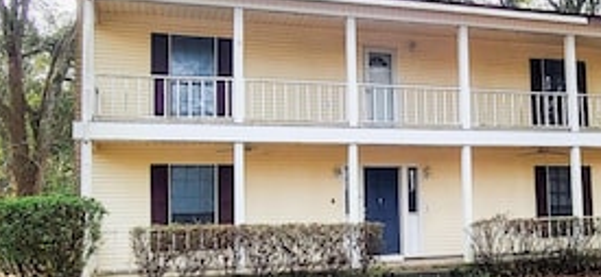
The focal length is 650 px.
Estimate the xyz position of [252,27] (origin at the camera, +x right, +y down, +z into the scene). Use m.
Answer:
(-0.87, -2.23, 13.47)

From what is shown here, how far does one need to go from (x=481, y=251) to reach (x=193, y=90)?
6311 mm

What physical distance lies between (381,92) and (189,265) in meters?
5.41

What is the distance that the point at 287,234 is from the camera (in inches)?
431

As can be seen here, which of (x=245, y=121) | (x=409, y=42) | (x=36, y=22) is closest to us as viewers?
(x=245, y=121)

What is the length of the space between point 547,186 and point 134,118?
8933mm

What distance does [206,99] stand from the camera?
13.0m

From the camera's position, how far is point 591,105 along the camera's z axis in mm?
14197

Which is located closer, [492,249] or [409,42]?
[492,249]

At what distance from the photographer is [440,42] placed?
46.1 ft

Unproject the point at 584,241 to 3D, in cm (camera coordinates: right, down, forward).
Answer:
(559, 203, 1193)

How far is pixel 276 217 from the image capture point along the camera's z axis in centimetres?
1313

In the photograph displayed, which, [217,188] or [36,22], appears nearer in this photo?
[217,188]

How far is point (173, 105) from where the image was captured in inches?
504

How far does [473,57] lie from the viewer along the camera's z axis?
46.7 feet

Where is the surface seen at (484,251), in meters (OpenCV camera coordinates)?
(3.50, 2.17, 11.86)

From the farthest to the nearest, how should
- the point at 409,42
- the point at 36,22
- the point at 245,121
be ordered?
the point at 36,22
the point at 409,42
the point at 245,121

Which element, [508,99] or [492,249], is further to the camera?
[508,99]

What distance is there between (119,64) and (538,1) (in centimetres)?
1588

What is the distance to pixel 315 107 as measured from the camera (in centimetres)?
1340

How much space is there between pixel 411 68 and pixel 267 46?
10.1 ft

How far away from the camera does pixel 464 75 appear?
12.5 metres

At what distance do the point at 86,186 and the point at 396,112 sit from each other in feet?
19.6
